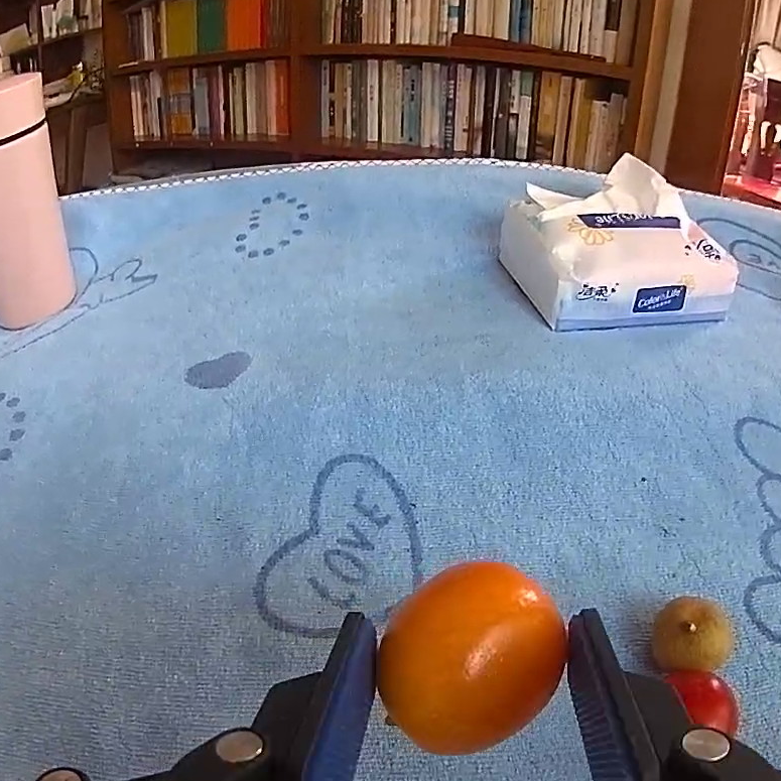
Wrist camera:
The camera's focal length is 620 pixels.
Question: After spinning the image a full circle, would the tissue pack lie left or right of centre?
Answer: right

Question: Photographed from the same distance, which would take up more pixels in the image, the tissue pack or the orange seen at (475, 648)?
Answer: the tissue pack

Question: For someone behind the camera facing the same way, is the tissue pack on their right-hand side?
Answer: yes

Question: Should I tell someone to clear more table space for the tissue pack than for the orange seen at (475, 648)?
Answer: yes

